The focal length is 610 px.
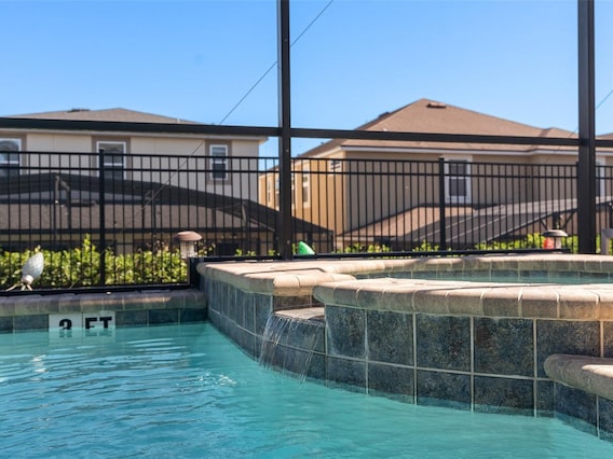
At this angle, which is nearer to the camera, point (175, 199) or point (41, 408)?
point (41, 408)

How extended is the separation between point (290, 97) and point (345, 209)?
39.2 feet

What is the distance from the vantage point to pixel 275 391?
378 cm

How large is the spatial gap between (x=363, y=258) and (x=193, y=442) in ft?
18.4

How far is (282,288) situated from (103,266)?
3.93 metres

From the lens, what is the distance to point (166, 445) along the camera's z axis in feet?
9.44

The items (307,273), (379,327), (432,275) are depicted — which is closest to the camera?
(379,327)

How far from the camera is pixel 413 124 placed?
67.6 feet

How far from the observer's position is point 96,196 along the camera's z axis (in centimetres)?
1560

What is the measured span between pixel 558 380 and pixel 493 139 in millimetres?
6250

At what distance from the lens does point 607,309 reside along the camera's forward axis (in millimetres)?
2781

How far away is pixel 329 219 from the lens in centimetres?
2073

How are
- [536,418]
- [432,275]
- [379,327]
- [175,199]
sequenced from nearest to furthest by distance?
[536,418], [379,327], [432,275], [175,199]

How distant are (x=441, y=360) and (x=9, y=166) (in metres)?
5.41

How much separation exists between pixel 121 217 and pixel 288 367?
11810 mm

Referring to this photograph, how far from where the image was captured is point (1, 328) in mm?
6392

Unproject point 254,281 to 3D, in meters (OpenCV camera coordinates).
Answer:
(-0.39, 0.39, 4.59)

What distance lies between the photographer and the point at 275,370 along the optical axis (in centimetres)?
420

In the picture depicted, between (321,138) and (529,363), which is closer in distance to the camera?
(529,363)

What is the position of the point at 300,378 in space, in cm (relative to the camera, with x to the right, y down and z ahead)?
(-4, 96, 391)

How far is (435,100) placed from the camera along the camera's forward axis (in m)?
23.4

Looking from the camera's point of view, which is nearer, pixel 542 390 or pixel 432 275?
pixel 542 390

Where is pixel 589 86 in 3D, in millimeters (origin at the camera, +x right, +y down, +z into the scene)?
(3949, -1993, 8509)
